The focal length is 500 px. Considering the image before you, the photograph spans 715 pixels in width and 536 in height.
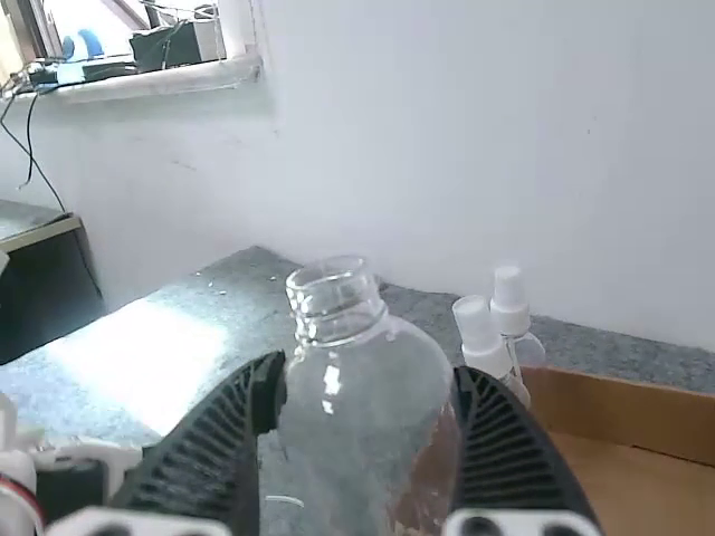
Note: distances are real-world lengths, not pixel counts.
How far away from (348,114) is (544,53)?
26.8cm

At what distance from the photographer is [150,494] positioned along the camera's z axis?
0.267ft

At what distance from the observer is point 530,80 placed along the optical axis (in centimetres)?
52.3

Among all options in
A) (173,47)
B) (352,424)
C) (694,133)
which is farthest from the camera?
(173,47)

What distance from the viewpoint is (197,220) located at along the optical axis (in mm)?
1004

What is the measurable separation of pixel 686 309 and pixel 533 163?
0.218 metres

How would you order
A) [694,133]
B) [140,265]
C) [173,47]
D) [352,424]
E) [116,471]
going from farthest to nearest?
1. [140,265]
2. [173,47]
3. [694,133]
4. [116,471]
5. [352,424]

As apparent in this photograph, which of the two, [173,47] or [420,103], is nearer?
[420,103]

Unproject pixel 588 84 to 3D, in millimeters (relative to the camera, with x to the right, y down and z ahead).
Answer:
(214, -181, 492)

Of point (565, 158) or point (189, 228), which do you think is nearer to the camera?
point (565, 158)

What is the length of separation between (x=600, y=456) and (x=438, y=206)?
0.351m

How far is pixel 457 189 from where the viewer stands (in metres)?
0.623

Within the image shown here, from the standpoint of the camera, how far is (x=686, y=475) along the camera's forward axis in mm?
376

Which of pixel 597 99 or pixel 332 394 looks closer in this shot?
pixel 332 394

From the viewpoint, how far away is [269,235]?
891mm

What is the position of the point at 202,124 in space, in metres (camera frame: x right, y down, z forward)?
(-0.282, -0.249, 0.866)

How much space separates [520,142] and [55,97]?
1.037m

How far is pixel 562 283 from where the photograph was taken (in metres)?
0.592

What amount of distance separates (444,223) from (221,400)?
0.571 m

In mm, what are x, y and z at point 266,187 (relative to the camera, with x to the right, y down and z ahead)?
(-169, -139, 840)

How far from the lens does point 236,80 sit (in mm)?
762

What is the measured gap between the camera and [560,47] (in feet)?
1.618

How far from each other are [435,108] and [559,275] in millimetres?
245
